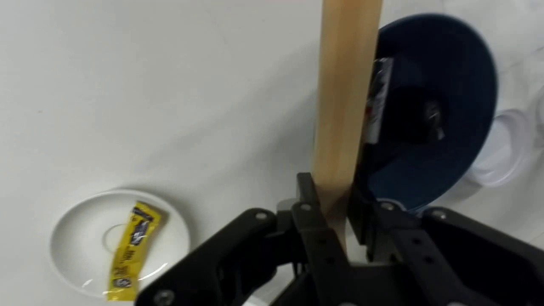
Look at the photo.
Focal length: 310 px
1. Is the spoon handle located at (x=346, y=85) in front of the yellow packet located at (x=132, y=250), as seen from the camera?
Yes
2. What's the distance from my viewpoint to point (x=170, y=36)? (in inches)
10.0 inches
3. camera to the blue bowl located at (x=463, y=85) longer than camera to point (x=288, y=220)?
Yes
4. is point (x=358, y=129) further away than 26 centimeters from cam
No
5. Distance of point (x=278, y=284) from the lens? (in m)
0.389 meters
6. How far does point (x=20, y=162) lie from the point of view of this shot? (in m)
0.262 meters
